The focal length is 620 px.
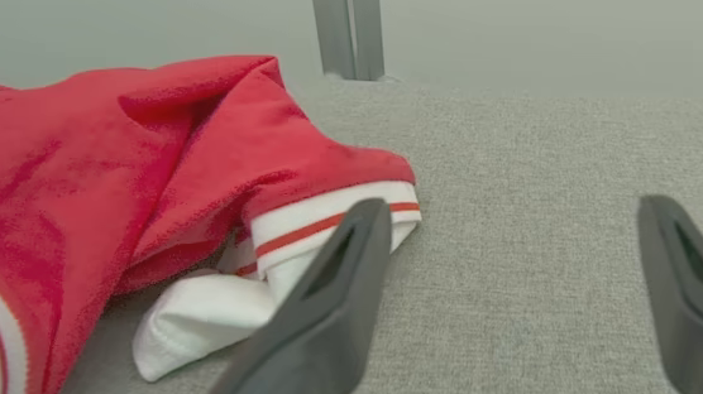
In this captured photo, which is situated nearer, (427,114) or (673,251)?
(673,251)

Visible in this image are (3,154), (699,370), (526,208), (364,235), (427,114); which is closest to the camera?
(699,370)

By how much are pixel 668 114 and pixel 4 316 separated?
0.36m

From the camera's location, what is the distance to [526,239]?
277 mm

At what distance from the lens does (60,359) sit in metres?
0.20

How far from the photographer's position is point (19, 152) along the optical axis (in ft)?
0.73

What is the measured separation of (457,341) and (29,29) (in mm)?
781

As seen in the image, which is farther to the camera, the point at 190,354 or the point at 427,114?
the point at 427,114

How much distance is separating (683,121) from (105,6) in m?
0.68

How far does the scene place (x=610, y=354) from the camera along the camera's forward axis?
0.22 metres

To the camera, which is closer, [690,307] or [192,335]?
[690,307]

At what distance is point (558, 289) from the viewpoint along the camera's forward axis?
0.25 metres

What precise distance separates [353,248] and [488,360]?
0.15 meters

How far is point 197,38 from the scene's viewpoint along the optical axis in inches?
31.05

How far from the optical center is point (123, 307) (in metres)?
0.27

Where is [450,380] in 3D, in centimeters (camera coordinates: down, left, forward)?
(6.5, -3.5, 22.0)

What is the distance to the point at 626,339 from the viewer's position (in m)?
0.22

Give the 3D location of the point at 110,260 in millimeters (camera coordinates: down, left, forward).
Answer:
(20, 75, 221)

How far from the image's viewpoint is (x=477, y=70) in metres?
0.72

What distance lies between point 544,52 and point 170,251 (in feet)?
1.84

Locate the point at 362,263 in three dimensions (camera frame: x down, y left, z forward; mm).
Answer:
(10, -2, 96)

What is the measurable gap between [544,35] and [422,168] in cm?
42.6

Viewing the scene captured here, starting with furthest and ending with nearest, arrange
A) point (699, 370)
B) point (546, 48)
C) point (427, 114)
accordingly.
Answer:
point (546, 48) → point (427, 114) → point (699, 370)
